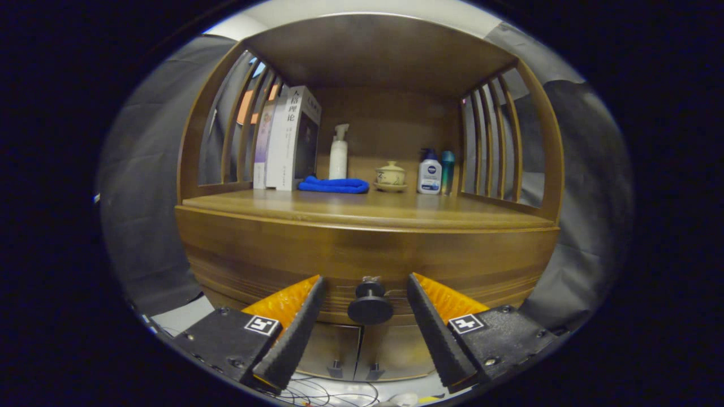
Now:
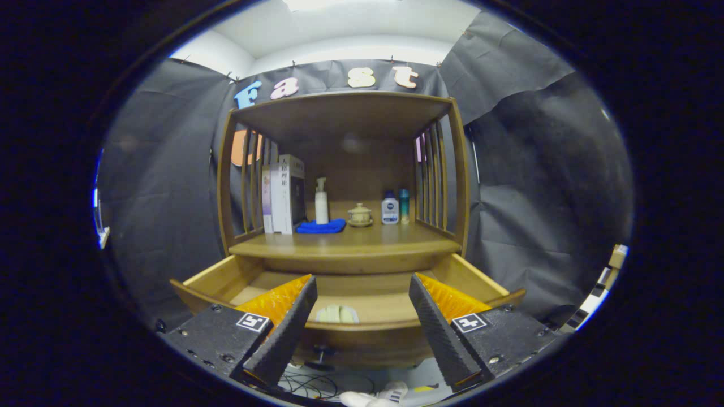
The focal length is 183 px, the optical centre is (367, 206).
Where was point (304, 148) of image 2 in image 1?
[323, 94]
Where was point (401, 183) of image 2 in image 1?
[444, 145]
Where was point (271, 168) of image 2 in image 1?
[276, 102]
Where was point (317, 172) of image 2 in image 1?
[337, 120]
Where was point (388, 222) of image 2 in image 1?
[426, 191]
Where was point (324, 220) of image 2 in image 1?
[341, 177]
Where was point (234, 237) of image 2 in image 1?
[198, 185]
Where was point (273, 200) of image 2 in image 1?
[271, 143]
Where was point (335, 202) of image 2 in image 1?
[357, 158]
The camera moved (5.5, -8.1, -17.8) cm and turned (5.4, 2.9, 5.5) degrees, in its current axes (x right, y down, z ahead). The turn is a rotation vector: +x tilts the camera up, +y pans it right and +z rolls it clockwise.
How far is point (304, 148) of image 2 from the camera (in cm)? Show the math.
Same point in image 1: (323, 94)
Lens distortion: too large to triangulate
Depth ≈ 65.2 cm
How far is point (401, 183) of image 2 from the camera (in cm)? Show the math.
Same point in image 1: (444, 145)
Lens distortion: too large to triangulate
Depth ≈ 67.7 cm
